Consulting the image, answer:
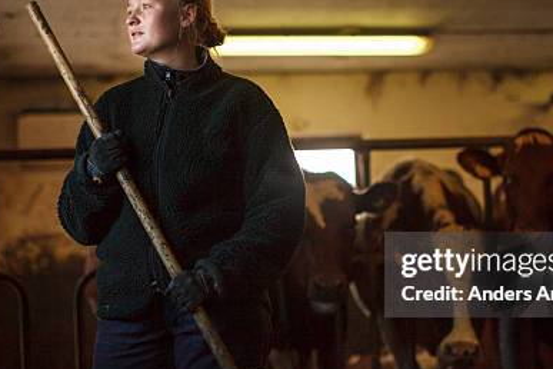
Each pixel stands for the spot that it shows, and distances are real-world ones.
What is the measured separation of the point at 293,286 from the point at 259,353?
11.4ft

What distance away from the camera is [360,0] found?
7637 millimetres

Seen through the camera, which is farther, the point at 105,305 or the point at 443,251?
the point at 443,251

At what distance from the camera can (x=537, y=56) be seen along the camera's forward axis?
32.3 feet

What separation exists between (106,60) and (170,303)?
7.33 m

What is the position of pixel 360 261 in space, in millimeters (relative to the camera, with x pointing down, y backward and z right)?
(430, -6505, 474)

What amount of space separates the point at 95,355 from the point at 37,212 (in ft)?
25.9

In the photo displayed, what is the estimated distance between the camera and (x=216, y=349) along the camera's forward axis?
2303mm

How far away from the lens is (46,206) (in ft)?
33.5

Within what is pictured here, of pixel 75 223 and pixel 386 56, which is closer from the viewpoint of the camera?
pixel 75 223

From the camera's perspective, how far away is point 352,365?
9020mm

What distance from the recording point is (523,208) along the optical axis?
18.6ft

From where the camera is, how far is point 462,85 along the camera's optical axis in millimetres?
10463

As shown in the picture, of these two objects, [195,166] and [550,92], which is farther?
[550,92]

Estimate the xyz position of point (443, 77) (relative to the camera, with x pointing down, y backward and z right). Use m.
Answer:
(-0.96, -10.44, 1.51)

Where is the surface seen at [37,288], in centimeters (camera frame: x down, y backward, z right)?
(91, -1019, -209)

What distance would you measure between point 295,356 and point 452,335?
84 cm

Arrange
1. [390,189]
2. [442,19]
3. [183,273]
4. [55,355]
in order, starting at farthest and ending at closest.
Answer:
[55,355] > [442,19] > [390,189] > [183,273]

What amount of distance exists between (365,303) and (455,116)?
4.28 metres

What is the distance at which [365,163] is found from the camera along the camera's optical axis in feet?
18.8

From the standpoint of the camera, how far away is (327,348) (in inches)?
230

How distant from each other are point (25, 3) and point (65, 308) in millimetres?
3623

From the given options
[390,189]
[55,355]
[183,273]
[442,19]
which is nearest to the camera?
[183,273]
